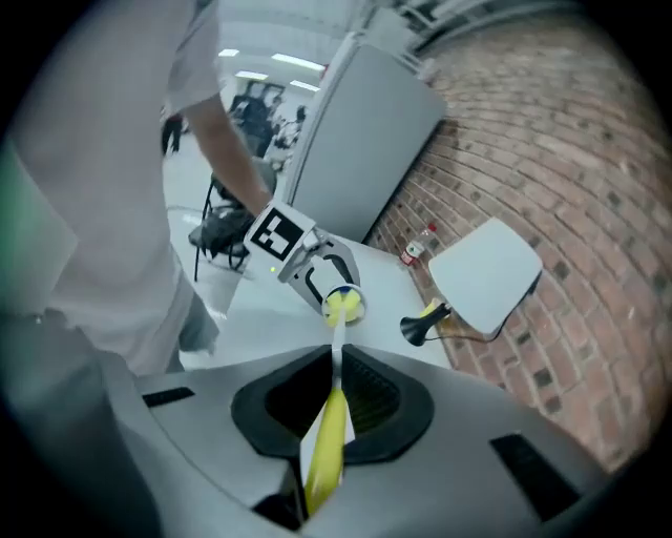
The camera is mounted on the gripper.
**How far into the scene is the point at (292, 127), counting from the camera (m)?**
Approximately 2.861 metres

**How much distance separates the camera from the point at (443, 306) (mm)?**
Approximately 353 millimetres

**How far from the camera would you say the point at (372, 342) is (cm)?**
Approximately 36.4 centimetres

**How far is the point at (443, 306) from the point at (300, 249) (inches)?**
Approximately 14.5 inches

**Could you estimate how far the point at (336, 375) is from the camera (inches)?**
Approximately 3.9 inches

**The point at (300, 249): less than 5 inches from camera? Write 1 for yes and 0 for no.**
0

